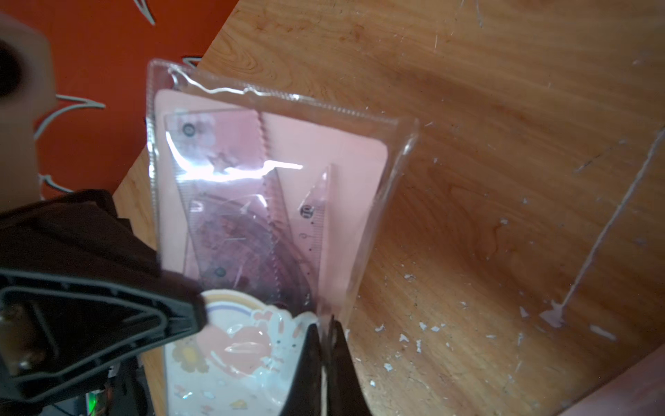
Query: Tell me the distance from the viewpoint to the point at (x=85, y=231).
Result: From the viewpoint of this photo, the point at (x=85, y=231) is 9.6 cm away.
Query: Can you tell me which is farther away, the point at (x=188, y=397) or the point at (x=425, y=32)?
Result: For the point at (x=188, y=397) versus the point at (x=425, y=32), the deeper object is the point at (x=425, y=32).
Query: Where along the depth axis is the point at (x=72, y=211), counting from the camera?
Result: The camera sees the point at (x=72, y=211) at a depth of 9.8 cm.
Query: I'm wondering how far the point at (x=318, y=42) is from the point at (x=188, y=397).
Result: Measured point to point, the point at (x=188, y=397) and the point at (x=318, y=42) are 33.4 cm apart.
Query: What is the depth value of the point at (x=187, y=229)?
Result: The camera is separated from the point at (x=187, y=229) by 8.1 cm.
Query: What's the camera depth reading for the point at (x=600, y=211)?
Result: The point at (x=600, y=211) lies at roughly 14.3 cm from the camera.
Query: What depth does the camera see the point at (x=318, y=42) at?
Result: Relative to the camera, the point at (x=318, y=42) sits at a depth of 29.4 cm.
